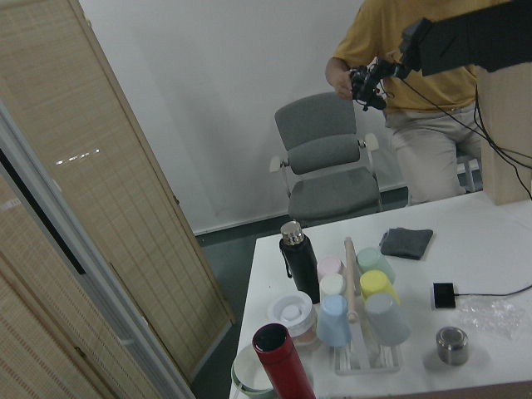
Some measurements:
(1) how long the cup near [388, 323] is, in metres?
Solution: 0.106
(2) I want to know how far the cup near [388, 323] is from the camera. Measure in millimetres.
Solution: 735
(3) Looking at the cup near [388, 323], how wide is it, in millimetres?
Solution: 69
